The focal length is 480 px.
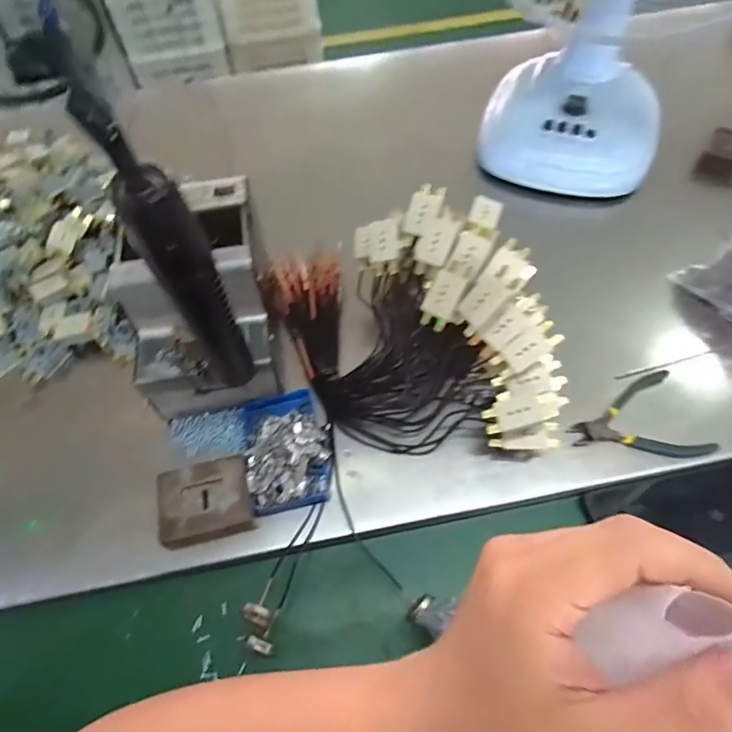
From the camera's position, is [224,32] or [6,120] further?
[224,32]

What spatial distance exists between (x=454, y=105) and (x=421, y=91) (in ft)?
0.205

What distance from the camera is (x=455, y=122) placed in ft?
2.901

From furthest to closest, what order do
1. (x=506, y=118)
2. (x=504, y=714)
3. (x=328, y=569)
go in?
(x=506, y=118)
(x=328, y=569)
(x=504, y=714)

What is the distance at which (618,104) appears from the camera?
2.135 feet

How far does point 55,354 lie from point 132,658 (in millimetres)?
331

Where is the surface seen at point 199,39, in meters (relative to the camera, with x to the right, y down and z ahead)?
(-0.663, -1.287, 1.928)

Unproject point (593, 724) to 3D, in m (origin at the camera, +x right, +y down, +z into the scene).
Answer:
(0.069, 0.110, 0.145)

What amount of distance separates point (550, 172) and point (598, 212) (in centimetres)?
15.3

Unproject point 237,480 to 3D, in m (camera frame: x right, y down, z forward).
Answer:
(-0.115, 0.103, 0.419)

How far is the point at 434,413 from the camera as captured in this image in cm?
46.8

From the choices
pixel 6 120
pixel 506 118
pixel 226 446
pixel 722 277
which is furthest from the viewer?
pixel 6 120

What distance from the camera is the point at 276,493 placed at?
417mm

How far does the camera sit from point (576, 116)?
2.144ft

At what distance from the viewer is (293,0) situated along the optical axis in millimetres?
1887

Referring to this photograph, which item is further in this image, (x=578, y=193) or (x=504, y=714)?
(x=578, y=193)

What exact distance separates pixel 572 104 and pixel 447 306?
44.6cm

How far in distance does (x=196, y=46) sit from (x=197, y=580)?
217.8 centimetres

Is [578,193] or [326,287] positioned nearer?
[326,287]

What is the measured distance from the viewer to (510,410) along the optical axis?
1.370 feet

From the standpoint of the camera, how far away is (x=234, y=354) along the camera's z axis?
1.258 ft

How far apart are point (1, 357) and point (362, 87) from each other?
0.709 metres

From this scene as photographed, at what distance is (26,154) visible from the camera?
66.5cm
